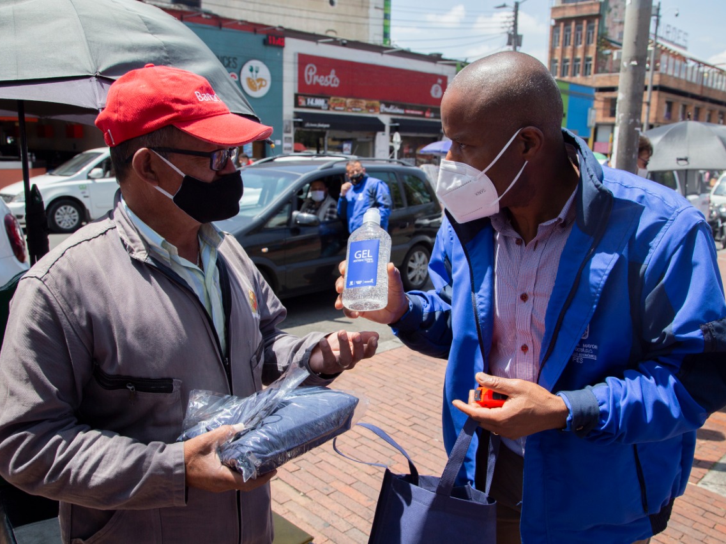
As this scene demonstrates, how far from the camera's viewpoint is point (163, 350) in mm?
1562

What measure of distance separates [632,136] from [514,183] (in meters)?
3.90

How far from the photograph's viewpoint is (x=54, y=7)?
2.62 m

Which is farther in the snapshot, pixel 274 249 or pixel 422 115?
pixel 422 115

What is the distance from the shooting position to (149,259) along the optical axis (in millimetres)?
1622

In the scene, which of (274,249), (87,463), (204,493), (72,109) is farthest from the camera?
(274,249)

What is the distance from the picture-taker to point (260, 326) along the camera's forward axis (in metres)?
2.14

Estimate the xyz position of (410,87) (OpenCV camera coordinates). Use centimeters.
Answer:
(259, -996, 3150)

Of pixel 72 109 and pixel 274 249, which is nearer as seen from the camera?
pixel 72 109

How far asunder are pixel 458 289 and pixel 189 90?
1069 mm

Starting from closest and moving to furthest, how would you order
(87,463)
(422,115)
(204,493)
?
(87,463)
(204,493)
(422,115)

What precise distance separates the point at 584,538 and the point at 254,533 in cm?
102

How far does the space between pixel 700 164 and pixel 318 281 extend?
5.44 metres

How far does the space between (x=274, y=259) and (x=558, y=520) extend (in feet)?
19.9

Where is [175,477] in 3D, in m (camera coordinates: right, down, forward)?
(-0.46, 0.51, 1.45)

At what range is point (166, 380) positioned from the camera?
61.5 inches

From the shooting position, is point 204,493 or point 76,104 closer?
point 204,493

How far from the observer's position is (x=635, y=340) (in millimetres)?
1678

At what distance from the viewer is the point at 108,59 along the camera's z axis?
8.27ft

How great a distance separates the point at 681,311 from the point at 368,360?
4.77 metres

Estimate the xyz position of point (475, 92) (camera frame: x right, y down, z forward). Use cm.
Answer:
(34, -54, 176)

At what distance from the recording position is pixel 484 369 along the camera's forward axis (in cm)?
191

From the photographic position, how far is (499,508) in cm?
203
